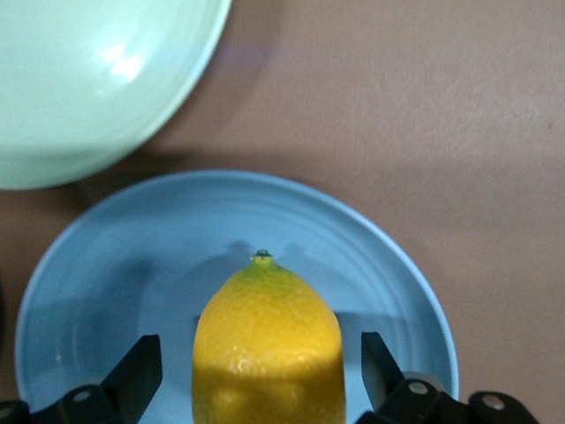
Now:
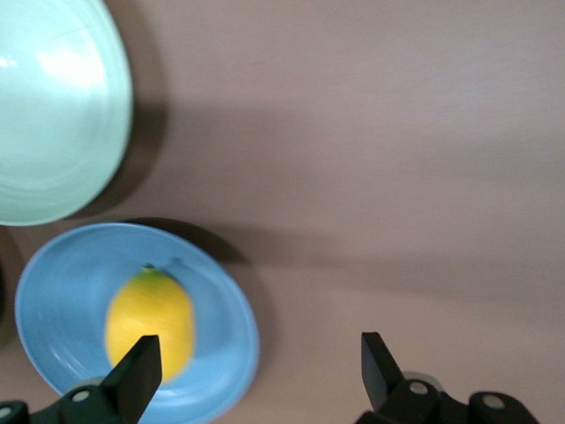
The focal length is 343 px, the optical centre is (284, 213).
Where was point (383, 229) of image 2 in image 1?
out of view
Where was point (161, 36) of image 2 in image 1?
out of view
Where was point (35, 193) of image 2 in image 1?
[63, 134]
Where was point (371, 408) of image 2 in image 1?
on the gripper
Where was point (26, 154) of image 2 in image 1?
[48, 70]
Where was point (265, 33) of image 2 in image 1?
out of view
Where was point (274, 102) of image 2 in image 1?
out of view
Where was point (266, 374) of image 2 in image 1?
out of view
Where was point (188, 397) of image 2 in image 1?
out of view
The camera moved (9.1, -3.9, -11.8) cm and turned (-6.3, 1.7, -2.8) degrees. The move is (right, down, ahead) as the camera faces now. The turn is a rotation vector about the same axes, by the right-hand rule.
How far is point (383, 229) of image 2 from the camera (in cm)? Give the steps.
Match in image 1: out of view, so can't triangulate
Depth by eye: about 26.2 cm
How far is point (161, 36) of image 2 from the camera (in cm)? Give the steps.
Match in image 1: out of view, so can't triangulate
Depth by eye: about 23.4 cm
